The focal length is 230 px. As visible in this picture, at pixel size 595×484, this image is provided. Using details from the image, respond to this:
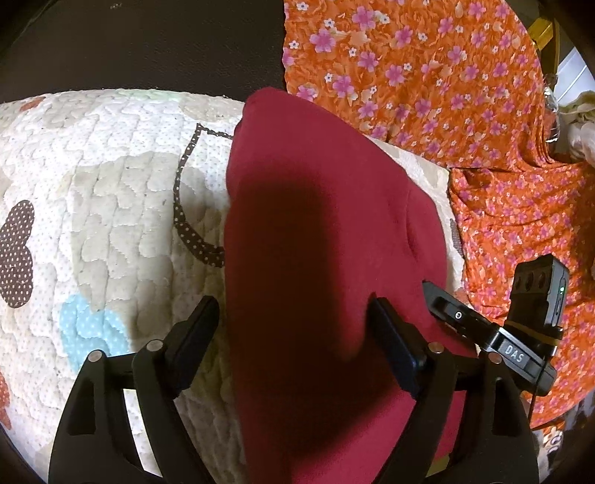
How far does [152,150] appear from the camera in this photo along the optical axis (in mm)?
145

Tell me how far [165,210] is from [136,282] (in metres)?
0.052

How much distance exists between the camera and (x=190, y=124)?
0.173 m

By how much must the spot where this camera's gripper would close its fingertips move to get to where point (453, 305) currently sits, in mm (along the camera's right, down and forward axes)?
(116, 9, 2)

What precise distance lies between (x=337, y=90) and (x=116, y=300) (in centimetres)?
33.4

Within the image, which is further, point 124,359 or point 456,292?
point 456,292

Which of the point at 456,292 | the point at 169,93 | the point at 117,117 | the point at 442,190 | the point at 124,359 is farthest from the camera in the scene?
the point at 442,190

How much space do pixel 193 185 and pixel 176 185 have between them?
12mm

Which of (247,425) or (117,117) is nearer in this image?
(247,425)

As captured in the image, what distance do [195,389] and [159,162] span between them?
0.520 ft

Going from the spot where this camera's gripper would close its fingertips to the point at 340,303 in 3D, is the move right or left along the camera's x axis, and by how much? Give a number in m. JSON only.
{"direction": "right", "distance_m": 0.022}

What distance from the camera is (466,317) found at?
123 millimetres

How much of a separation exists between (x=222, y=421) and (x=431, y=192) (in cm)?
43.0

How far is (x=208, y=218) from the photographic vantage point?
0.148m

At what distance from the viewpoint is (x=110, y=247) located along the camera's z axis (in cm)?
11.1

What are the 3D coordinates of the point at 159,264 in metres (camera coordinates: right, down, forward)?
(-0.083, 0.012, 0.123)

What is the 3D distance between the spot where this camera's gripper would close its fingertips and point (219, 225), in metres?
0.072

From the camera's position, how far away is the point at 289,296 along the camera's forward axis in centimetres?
10.4

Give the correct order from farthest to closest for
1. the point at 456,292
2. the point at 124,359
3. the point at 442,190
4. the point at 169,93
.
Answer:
the point at 442,190 → the point at 456,292 → the point at 169,93 → the point at 124,359

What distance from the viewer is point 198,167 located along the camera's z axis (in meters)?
0.158

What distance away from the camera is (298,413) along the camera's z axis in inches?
3.42

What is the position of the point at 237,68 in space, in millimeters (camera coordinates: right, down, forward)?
(-68, -208, 207)

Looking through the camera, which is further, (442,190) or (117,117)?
(442,190)

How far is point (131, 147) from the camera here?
5.43 inches

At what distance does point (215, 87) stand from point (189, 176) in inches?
6.22

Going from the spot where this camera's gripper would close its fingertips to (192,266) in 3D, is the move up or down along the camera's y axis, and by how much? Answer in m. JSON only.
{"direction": "up", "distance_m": 0.021}

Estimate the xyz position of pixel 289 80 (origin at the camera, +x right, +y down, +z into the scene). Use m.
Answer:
(-0.007, -0.209, 0.239)
